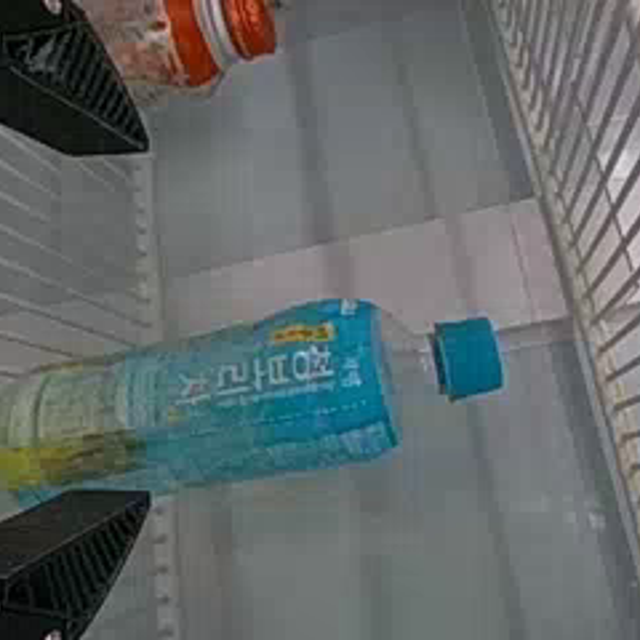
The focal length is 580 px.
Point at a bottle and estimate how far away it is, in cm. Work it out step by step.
Pixel: (276, 398)
Edges: (233, 329), (256, 476)
Apparent size = sqrt((256 - 233)**2 + (476 - 329)**2) = 149 px
Physical size ~ 5.9 cm
Depth = focal length * physical size / apparent size = 580 * 5.9 / 149 = 23.0 cm
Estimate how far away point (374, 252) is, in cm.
39.4
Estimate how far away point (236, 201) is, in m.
0.429
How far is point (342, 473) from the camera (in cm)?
37.2
